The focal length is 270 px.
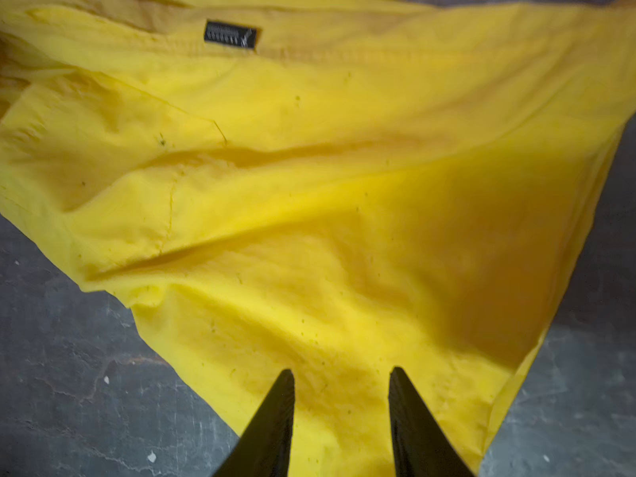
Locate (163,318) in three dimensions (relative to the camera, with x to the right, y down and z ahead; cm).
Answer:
(-10.4, 5.1, 19.1)

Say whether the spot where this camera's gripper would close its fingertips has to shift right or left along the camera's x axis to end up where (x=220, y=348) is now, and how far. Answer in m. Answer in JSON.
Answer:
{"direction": "left", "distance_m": 0.067}

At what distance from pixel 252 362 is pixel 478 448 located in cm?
13.4

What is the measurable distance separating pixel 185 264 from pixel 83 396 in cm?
21.0

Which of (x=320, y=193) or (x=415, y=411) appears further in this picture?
(x=320, y=193)

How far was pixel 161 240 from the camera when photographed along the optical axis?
7.86 inches

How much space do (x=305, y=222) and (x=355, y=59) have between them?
0.313 ft

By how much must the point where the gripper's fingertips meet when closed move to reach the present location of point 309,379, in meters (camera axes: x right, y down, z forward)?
(-0.011, 0.030, 0.067)

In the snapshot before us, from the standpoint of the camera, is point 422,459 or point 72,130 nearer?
point 422,459

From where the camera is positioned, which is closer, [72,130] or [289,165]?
[289,165]

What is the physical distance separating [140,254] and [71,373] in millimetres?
186

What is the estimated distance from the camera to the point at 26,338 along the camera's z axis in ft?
1.051

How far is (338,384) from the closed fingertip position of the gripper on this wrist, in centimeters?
7.3

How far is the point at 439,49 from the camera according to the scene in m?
0.142

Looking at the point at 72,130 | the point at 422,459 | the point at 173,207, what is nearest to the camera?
the point at 422,459

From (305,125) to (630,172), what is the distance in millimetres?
182

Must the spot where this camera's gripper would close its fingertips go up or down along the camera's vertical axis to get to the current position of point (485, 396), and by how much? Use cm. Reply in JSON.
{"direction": "down", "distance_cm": 3.0}

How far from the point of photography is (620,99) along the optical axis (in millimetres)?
122

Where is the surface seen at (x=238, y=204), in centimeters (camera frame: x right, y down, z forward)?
(-5.1, -2.1, 17.8)

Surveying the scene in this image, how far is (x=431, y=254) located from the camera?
0.487ft

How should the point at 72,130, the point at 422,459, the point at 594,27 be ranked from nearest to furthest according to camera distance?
the point at 422,459, the point at 594,27, the point at 72,130

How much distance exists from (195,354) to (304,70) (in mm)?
181

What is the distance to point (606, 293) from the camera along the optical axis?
0.431 ft

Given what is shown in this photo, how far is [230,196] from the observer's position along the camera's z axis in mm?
178

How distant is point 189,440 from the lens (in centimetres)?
23.0

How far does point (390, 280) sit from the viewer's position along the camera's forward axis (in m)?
0.151

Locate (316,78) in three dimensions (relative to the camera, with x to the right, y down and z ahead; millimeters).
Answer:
(0, -92, 162)
